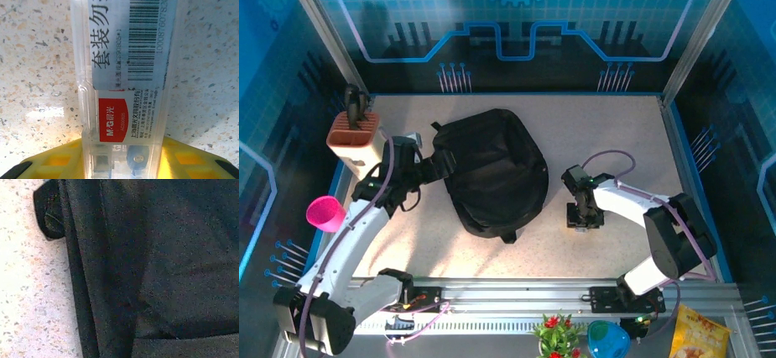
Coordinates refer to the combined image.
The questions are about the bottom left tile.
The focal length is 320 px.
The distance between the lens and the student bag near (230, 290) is 23.8 cm.
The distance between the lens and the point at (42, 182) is 32.1 cm.
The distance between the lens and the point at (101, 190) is 25.8 cm.
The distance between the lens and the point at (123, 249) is 24.6 cm.
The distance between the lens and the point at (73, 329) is 28.7 cm.
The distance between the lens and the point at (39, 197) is 30.2 cm.
